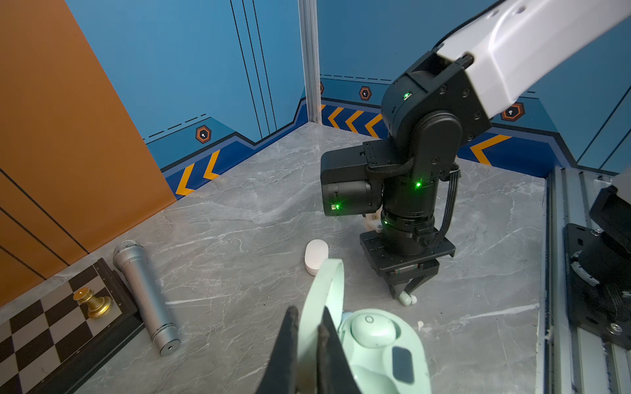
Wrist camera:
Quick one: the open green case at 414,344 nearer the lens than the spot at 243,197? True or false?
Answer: true
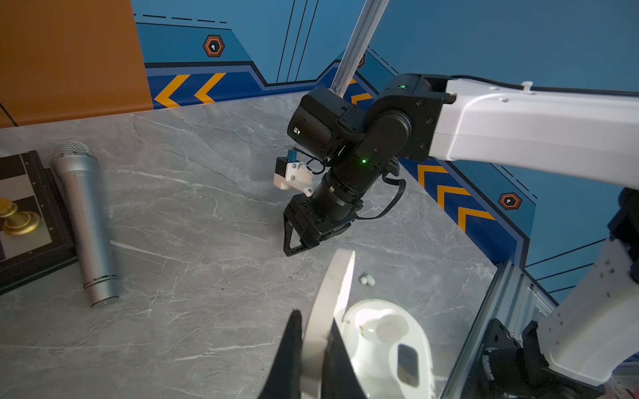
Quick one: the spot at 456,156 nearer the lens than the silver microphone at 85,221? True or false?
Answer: true
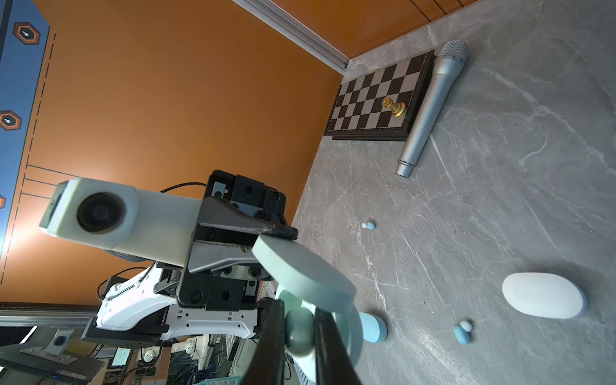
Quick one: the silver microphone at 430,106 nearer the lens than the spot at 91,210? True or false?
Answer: false
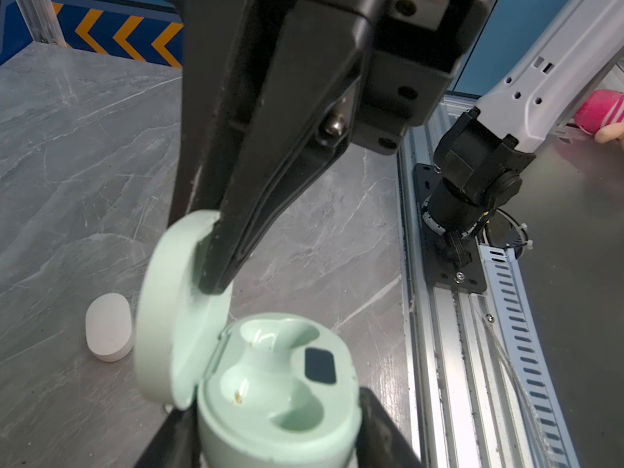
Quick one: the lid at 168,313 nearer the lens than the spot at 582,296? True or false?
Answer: true
